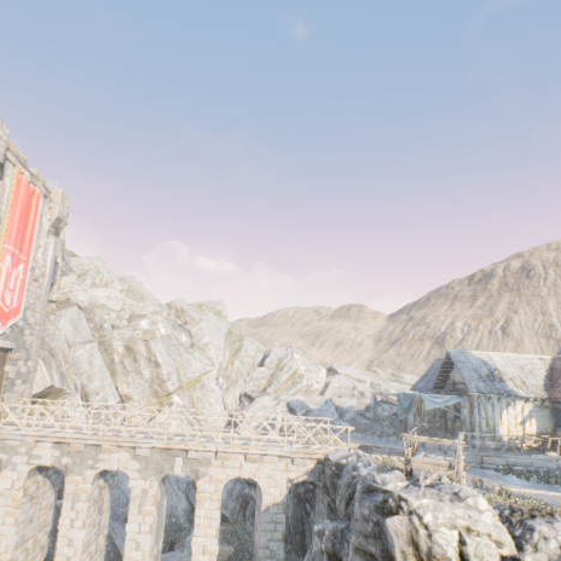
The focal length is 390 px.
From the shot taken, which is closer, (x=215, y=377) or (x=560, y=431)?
(x=560, y=431)

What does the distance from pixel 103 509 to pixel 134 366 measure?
15.7 metres

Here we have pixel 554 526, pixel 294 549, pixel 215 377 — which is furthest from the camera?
pixel 215 377

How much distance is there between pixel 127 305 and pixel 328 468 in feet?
87.0

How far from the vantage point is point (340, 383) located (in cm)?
4158

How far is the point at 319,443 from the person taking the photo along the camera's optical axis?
62.3 ft

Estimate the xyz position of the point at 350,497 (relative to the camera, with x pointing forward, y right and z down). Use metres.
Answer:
(13.63, 2.46, 7.90)

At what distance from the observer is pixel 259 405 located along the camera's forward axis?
35123 mm

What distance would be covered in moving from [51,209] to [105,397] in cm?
1462

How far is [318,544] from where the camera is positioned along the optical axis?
13.9 m

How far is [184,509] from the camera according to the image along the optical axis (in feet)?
87.4

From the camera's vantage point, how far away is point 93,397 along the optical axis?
92.1 ft

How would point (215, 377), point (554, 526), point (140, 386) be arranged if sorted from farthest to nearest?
point (215, 377), point (140, 386), point (554, 526)

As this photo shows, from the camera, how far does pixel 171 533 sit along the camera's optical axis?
24.5 m

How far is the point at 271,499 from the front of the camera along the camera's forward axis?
1710 centimetres

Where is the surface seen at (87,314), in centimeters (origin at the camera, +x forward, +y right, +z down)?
(3228, -1691, 312)

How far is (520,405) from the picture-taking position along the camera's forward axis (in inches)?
1047

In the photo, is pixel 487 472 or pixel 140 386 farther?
pixel 140 386

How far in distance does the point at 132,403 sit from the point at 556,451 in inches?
1177

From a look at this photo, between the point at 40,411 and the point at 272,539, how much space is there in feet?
58.2

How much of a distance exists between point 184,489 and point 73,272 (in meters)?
21.2

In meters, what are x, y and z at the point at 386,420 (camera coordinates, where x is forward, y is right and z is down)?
(35.30, 9.50, 12.93)
